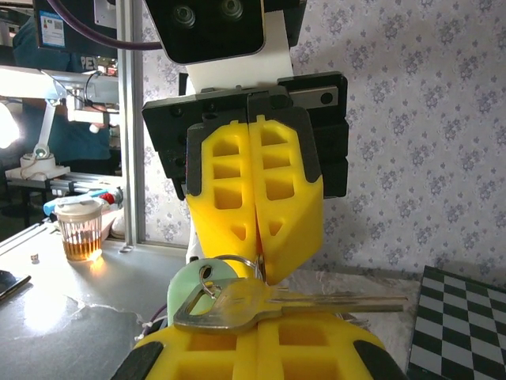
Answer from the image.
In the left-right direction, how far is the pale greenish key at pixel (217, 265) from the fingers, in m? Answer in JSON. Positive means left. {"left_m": 0.014}
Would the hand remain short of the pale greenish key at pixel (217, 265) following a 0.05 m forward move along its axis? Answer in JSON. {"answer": false}
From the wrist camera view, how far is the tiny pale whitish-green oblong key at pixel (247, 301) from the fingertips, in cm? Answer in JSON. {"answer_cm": 1.3}
